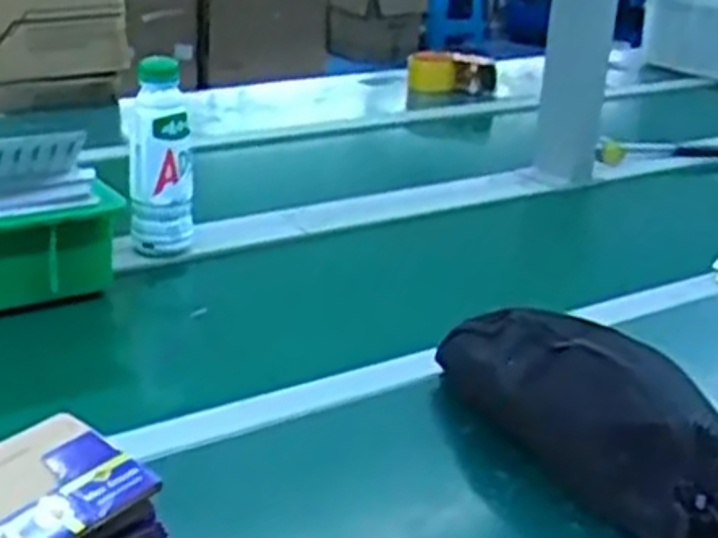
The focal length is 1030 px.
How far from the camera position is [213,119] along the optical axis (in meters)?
1.713

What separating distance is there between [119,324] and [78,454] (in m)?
0.473

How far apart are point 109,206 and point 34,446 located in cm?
42.4

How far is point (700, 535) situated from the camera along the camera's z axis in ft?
2.103

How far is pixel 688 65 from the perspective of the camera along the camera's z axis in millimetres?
2523

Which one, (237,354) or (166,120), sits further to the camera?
(237,354)

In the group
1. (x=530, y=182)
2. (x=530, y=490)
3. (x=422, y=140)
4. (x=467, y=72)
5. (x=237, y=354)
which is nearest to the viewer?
(x=530, y=490)

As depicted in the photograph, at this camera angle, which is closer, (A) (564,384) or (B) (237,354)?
(A) (564,384)

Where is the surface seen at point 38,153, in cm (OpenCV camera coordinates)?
(-28.2, -10.2, 89.2)

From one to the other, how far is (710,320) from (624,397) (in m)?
0.391

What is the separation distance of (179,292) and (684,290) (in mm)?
526

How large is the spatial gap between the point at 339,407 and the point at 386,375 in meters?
0.060

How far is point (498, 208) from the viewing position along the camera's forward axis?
1399 millimetres

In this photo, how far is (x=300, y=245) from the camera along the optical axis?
118.5 cm

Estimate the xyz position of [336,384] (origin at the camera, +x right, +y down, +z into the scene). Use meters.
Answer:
(-0.019, 0.096, 0.856)

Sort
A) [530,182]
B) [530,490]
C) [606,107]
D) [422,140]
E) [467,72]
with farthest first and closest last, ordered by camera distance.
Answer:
[606,107]
[467,72]
[422,140]
[530,182]
[530,490]

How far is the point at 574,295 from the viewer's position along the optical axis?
182.7 cm

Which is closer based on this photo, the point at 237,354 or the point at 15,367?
the point at 15,367

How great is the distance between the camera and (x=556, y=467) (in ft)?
2.400

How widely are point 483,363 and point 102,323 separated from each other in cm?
41.8

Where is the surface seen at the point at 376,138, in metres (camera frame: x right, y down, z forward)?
(0.029, -0.211, 1.664)

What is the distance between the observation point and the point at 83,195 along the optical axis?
3.072 ft

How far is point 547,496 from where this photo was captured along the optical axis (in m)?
0.724
